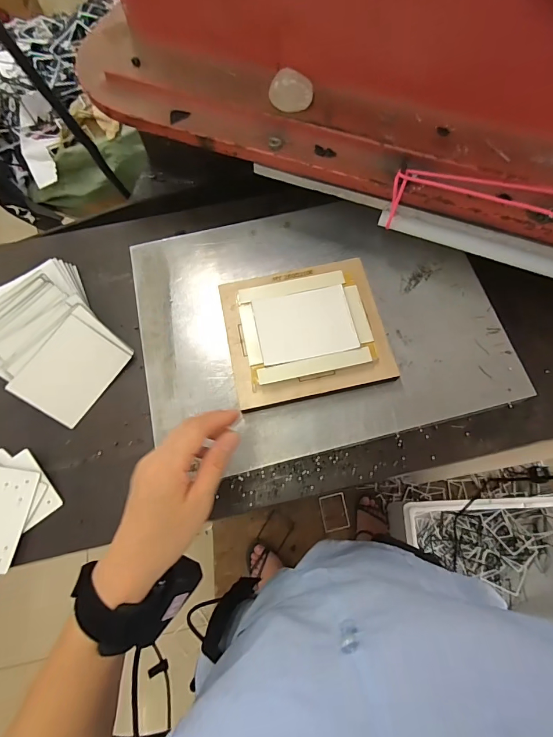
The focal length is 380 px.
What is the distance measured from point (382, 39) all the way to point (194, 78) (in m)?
0.220

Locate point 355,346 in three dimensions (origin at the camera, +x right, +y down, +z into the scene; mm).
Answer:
(88, -24, 410)

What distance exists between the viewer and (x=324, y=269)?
457 mm

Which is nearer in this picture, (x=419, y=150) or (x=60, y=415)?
(x=419, y=150)

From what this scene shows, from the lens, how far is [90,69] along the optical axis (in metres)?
0.467

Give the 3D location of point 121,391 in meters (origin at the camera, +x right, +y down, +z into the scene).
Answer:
(-0.189, 0.028, 0.468)

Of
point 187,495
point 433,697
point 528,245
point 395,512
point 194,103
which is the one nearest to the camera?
point 433,697

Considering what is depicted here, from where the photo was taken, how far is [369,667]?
22.8 cm

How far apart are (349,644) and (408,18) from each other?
518 mm

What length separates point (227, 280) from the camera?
1.579 ft

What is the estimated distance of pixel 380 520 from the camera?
122.5 cm

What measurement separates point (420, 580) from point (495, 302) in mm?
336

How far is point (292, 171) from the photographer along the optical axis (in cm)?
43.2

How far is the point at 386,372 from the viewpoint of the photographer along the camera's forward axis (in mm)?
414

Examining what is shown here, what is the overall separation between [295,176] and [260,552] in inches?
43.93

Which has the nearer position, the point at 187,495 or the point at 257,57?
the point at 187,495

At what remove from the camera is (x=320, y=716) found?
0.674 ft

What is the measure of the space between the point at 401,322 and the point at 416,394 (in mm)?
91

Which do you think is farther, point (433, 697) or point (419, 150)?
point (419, 150)

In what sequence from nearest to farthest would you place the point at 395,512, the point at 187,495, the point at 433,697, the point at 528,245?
1. the point at 433,697
2. the point at 187,495
3. the point at 528,245
4. the point at 395,512

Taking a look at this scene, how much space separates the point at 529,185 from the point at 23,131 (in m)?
1.084

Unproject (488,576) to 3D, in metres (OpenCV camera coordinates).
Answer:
(0.621, 0.609, 1.082)

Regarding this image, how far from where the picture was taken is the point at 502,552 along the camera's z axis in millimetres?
1076
